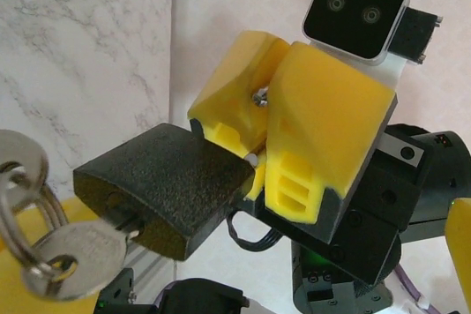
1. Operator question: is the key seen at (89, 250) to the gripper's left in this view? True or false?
True.
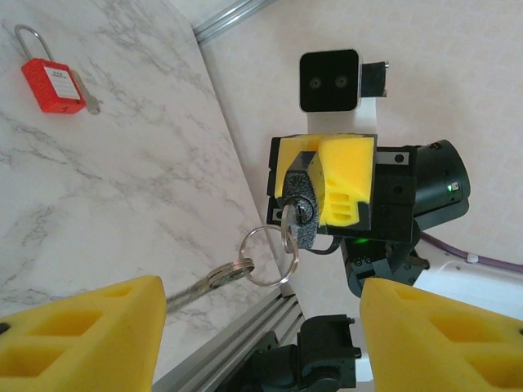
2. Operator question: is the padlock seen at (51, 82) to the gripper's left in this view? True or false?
True.
